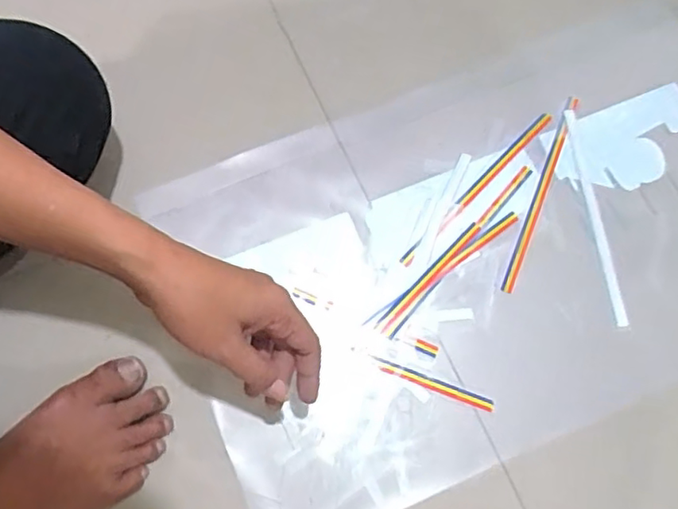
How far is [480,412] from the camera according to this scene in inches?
21.17

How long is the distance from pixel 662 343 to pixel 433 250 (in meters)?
0.23

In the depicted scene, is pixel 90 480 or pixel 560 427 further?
pixel 560 427

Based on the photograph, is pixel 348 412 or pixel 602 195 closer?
pixel 348 412

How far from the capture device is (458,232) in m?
0.58

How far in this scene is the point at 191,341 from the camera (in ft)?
1.31

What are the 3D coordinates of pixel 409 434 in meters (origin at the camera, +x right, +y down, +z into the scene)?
(0.061, 0.156, 0.528)

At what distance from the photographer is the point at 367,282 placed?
1.841ft

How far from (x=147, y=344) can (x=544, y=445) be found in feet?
1.18

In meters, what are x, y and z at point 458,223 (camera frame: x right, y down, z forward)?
(0.114, -0.029, 0.587)

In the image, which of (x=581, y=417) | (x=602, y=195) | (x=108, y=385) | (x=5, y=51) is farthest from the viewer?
(x=602, y=195)

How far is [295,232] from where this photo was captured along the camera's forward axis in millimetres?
563

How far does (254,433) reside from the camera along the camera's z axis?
1.693ft

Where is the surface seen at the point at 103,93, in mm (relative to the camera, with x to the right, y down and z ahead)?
(-188, -129, 470)

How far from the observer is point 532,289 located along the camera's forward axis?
57.7 cm

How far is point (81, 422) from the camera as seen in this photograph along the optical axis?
469 millimetres

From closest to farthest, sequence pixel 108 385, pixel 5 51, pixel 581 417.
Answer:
pixel 5 51 → pixel 108 385 → pixel 581 417

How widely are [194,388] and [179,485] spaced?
0.08m

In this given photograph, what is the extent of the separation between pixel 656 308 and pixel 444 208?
0.715 feet

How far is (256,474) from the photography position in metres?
0.51

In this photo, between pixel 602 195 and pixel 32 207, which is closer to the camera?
pixel 32 207

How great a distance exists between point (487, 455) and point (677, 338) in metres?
0.21

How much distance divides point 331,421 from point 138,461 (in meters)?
0.17
